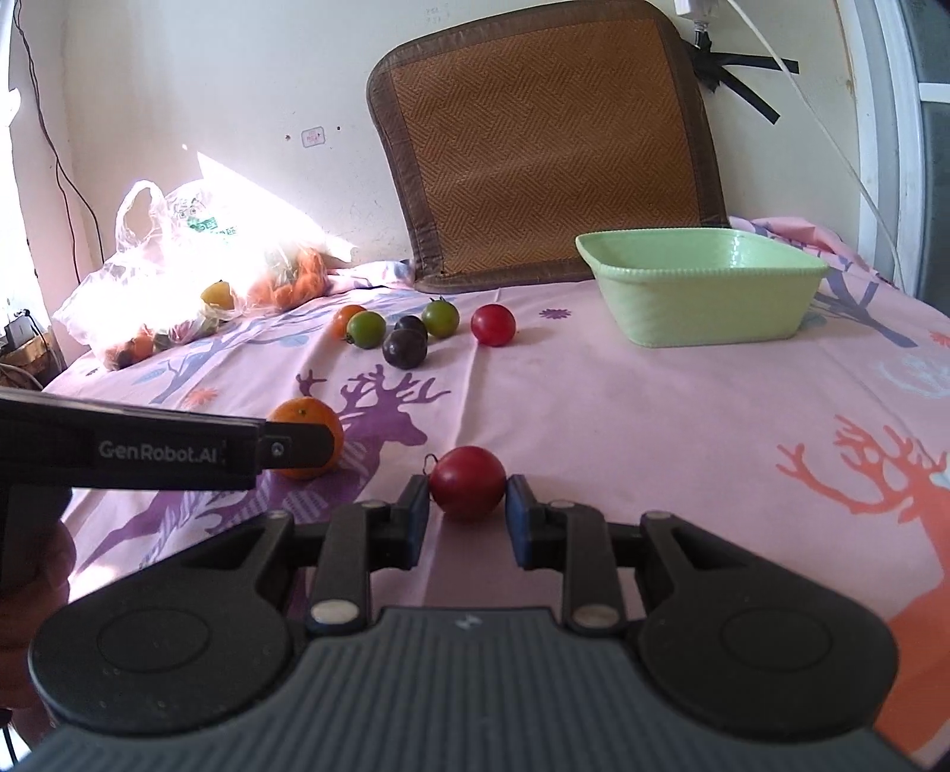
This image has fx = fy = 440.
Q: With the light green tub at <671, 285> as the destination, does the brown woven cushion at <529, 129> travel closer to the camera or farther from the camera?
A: closer
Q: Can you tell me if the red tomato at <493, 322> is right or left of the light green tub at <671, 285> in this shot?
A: left
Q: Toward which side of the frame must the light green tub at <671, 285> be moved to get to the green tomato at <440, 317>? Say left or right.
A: left
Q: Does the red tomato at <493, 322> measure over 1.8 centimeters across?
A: yes
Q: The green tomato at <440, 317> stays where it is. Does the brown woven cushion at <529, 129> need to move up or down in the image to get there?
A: down
